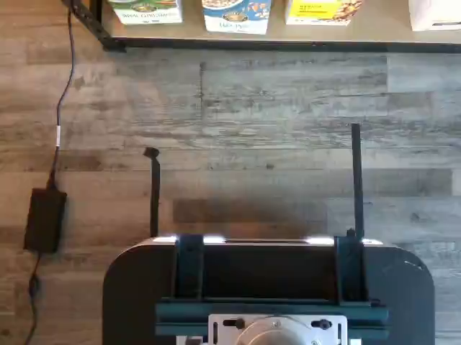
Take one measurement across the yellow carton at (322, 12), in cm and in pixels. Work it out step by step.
True size ≈ 13.3 cm
Edge pixels: (286, 12), (355, 12)
Size in pixels = 355 − 286 = 69 px
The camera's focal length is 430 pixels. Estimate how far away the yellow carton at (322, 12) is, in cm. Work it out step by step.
Depth = focal length × true size ÷ size in pixels = 430 × 13.3 ÷ 69 = 82.9 cm
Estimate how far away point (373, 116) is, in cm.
98.5
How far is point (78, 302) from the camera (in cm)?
99.7
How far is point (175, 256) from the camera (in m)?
0.636
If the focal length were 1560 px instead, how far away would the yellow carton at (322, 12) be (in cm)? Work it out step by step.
Depth = focal length × true size ÷ size in pixels = 1560 × 13.3 ÷ 69 = 300.7 cm
